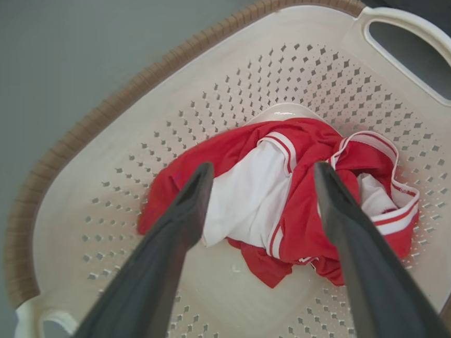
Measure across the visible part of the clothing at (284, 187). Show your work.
Actual span ≈ 16.5 cm
Endpoints: (264, 282), (300, 118)
Span in pixels = √((300 − 264)² + (282 − 118)²) = 168 px
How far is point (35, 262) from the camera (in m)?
0.13
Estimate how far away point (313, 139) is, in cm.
25.7
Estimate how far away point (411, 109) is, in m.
0.22
